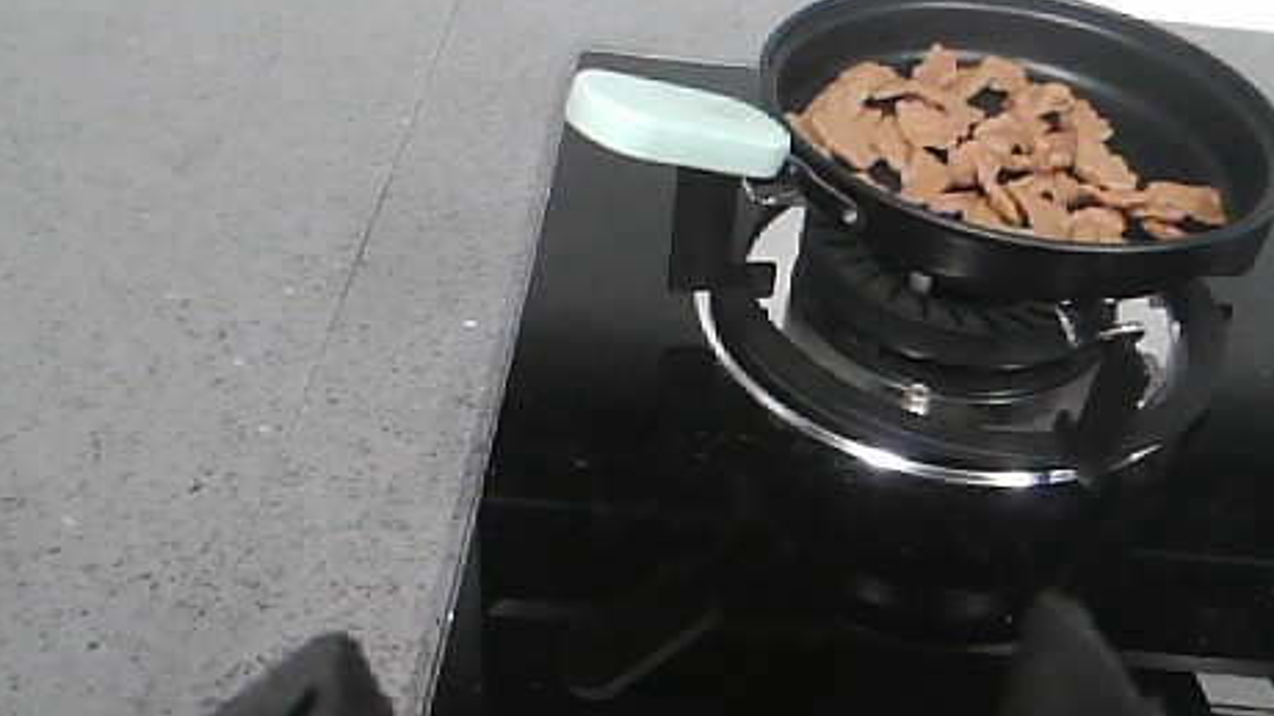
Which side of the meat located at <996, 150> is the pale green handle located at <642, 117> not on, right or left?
right
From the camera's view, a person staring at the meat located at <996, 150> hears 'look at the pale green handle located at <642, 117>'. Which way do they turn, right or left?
left
